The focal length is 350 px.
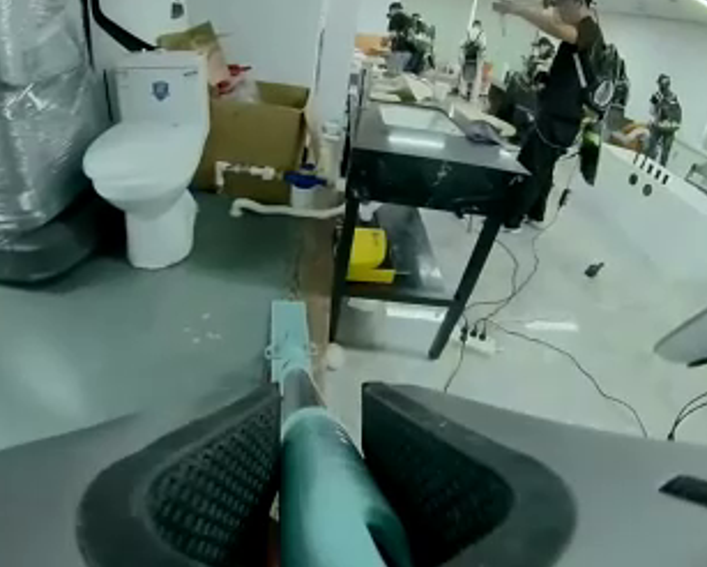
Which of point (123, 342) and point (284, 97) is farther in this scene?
point (284, 97)

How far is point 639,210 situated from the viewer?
2.819 meters

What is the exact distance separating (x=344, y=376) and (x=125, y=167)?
3.668 ft

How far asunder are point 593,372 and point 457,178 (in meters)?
1.398

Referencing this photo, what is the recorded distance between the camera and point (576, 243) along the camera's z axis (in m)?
2.679

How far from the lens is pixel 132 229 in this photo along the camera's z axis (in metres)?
1.139

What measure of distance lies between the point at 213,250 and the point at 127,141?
56.0 centimetres

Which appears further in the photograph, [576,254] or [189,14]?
[576,254]

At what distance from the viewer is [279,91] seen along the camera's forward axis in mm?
1839

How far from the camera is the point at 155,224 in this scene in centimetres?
114.6

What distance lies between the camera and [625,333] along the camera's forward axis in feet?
6.345

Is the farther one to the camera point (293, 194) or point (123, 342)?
point (293, 194)

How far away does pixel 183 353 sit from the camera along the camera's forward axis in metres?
1.027

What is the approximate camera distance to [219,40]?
1.584 meters

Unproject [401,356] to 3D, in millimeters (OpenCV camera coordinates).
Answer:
(213, 321, 1564)

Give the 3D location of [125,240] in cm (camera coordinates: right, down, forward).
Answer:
(-97.0, -15.4, 130.5)

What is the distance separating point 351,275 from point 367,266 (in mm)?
69
